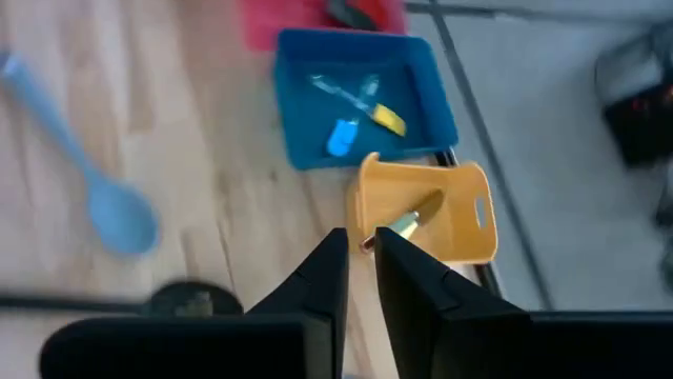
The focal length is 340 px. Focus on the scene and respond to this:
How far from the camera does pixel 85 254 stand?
359mm

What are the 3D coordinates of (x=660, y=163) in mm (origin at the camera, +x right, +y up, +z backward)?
(2163, 150, -2249)

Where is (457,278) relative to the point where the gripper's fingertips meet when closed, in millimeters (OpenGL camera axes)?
(15, -1, 38)

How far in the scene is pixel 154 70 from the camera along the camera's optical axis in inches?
17.20

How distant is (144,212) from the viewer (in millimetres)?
380

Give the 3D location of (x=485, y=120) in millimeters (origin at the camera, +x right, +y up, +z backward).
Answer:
(828, 362, -1876)

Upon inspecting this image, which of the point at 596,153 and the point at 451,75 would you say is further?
the point at 596,153

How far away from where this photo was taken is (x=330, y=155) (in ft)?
1.611

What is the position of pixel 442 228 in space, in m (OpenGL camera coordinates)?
(0.167, -0.066, -0.531)

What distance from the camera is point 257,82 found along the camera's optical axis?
19.16 inches

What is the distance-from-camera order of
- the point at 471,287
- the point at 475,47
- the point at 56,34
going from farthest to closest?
the point at 475,47
the point at 56,34
the point at 471,287

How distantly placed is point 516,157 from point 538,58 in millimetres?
796

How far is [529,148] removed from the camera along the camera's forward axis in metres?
1.942

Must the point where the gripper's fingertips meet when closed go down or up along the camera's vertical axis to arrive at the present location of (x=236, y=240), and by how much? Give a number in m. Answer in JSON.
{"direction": "down", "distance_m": 0.047}

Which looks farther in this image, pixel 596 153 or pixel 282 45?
pixel 596 153

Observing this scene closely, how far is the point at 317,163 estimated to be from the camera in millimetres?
450

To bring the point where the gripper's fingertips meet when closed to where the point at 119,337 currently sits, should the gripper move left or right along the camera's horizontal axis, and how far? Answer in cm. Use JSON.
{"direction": "left", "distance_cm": 3.3}

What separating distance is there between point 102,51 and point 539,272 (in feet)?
6.426

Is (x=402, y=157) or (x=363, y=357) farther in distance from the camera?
(x=402, y=157)

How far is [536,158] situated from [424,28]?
971 mm

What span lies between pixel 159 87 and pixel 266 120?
0.458ft

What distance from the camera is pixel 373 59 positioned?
55.8 centimetres

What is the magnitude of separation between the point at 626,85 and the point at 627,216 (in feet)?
3.232

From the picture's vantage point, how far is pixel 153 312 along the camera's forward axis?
0.358 m

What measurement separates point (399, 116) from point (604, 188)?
218.9cm

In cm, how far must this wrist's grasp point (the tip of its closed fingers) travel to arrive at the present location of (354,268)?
36.9

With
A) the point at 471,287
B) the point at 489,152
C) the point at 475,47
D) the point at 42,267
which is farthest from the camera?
the point at 475,47
